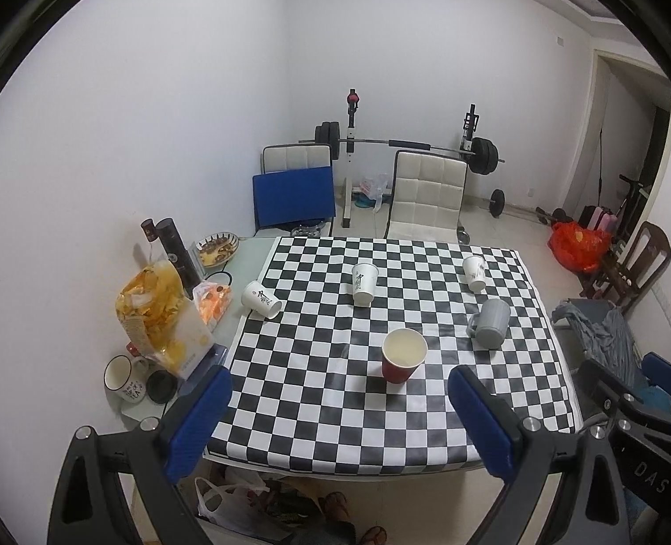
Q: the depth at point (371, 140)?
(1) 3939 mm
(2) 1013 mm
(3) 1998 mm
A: (3) 1998 mm
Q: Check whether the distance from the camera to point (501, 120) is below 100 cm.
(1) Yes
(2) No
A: (2) No
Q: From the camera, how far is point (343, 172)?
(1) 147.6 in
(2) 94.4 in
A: (2) 94.4 in
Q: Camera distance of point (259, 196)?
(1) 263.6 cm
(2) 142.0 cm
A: (2) 142.0 cm
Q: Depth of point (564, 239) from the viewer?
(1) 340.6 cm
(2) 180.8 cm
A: (2) 180.8 cm
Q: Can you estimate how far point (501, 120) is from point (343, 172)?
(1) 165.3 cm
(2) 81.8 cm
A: (1) 165.3 cm
